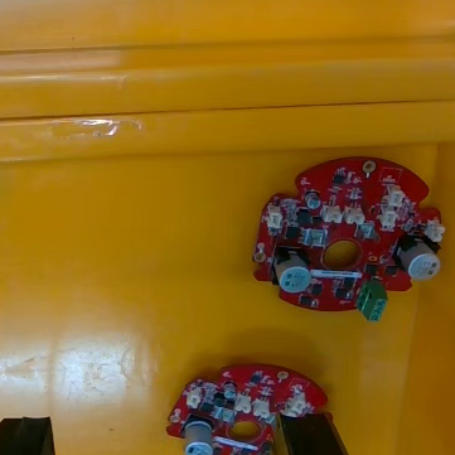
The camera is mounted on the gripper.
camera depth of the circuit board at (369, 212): 0.24m
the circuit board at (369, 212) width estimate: 0.08m
